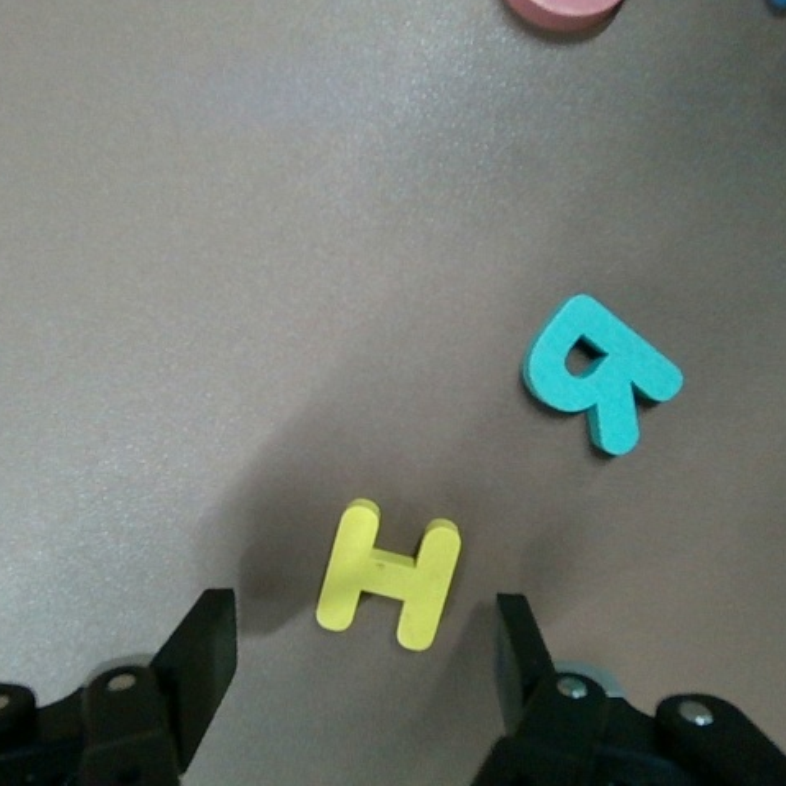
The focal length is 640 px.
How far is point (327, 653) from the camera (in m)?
0.161
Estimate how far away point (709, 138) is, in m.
0.148
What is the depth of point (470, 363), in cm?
15.3
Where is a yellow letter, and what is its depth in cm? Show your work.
Location: (360, 568)
Opposite edges: (330, 560), (448, 590)
Apparent size = sqrt((448 - 330)^2 + (590 - 560)^2) = 122 px
Physical size: about 2.9 cm
Distance from the camera = focal length * physical size / apparent size = 640 * 2.9 / 122 = 15.2 cm
